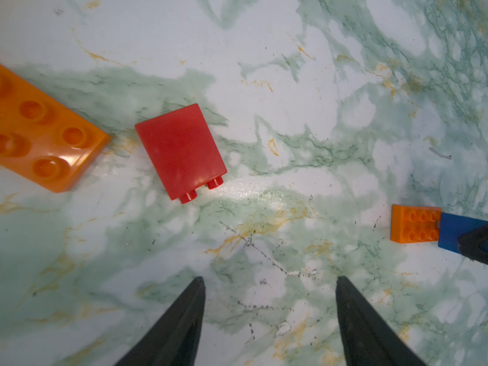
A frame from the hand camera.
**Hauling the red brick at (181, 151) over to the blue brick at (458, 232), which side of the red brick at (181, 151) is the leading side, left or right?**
right

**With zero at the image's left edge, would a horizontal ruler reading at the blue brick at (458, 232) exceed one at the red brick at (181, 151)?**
yes

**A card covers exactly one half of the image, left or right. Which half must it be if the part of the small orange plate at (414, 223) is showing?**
left

